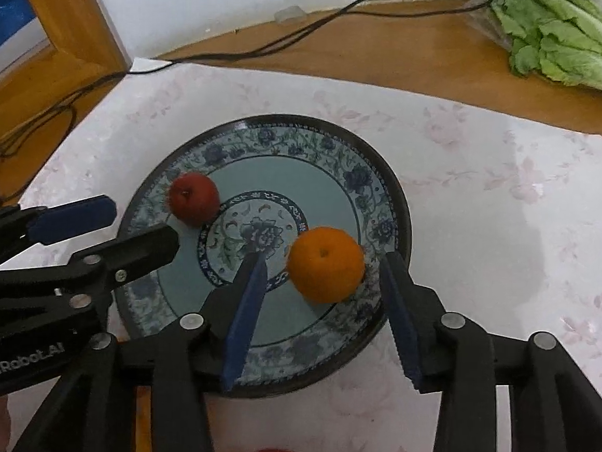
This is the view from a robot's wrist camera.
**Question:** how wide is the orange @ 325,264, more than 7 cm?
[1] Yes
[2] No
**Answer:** 2

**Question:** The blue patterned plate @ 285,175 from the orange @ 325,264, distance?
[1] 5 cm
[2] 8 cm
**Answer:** 2

